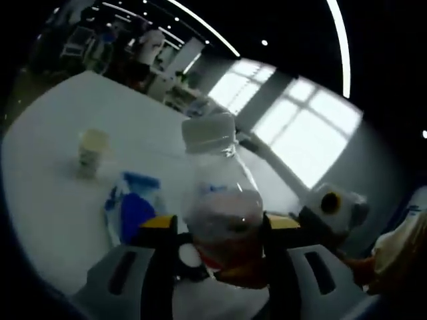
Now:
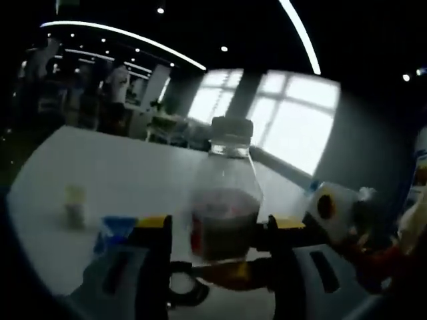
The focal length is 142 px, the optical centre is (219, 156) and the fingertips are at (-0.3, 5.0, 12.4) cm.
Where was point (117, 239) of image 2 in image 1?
[133, 199]
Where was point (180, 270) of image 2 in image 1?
[187, 242]
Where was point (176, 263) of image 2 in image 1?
[182, 234]
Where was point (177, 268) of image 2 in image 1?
[184, 240]
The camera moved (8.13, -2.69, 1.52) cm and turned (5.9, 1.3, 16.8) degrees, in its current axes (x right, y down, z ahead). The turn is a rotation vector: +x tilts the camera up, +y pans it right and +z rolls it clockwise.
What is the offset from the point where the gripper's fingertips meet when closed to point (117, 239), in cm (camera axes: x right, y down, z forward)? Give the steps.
Match in image 1: (133, 199)
Lens distortion: too large to triangulate
Depth ≈ 20.9 cm
Right of the camera ≈ -22.2 cm
Down from the camera ≈ 18.3 cm
From the fingertips = (right, down, depth) − fingertips = (-22.2, 18.3, 20.9) − (-0.3, 5.0, 12.4) = (-21.9, 13.3, 8.5) cm
Between the fingers? no
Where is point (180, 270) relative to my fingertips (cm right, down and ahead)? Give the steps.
Match in image 1: (187, 242)
Lens distortion: too large to triangulate
Depth ≈ 22.9 cm
Right of the camera ≈ -8.6 cm
Down from the camera ≈ 25.3 cm
From the fingertips = (right, down, depth) − fingertips = (-8.6, 25.3, 22.9) − (-0.3, 5.0, 12.4) = (-8.3, 20.3, 10.5) cm
Between the fingers? no
